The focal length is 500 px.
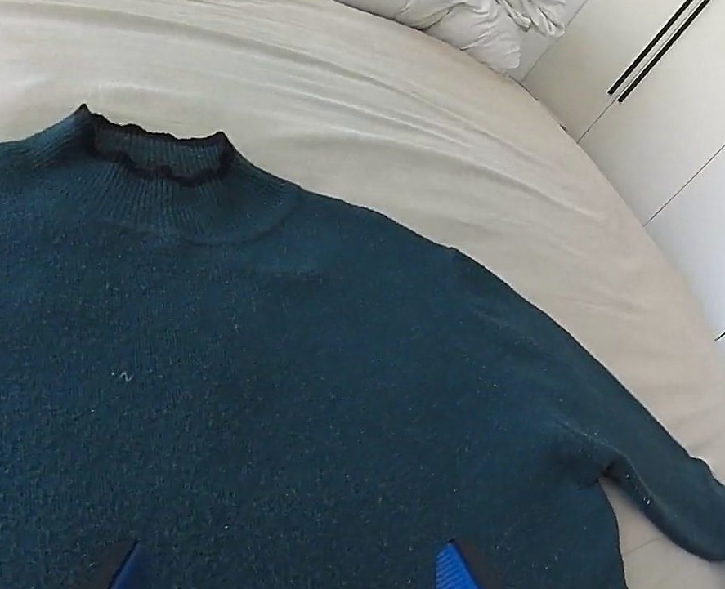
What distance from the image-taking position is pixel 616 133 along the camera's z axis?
1.850m

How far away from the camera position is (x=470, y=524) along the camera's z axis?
227 millimetres

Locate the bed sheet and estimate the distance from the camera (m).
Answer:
(46, 49), 0.354 m

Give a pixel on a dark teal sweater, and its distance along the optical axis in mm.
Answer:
(145, 417), 179 mm

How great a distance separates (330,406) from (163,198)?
0.482ft

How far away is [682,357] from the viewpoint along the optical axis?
0.634m

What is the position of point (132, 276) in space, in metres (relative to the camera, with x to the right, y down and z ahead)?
(-0.107, -0.012, 0.219)

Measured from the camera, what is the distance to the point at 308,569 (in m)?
0.170

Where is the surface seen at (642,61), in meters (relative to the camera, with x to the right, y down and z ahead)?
(1.200, -1.049, 1.726)

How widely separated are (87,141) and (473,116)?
647mm

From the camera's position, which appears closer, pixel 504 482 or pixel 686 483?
pixel 504 482

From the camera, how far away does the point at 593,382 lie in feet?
1.225

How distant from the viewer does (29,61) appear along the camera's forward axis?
32.9 cm

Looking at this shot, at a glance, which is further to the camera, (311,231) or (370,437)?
(311,231)

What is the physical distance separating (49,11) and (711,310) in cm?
188.2

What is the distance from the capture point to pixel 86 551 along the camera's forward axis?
13.1 centimetres

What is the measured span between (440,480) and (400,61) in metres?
0.754

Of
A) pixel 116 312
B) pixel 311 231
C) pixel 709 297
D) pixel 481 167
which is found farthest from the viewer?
pixel 709 297

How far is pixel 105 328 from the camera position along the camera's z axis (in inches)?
7.66
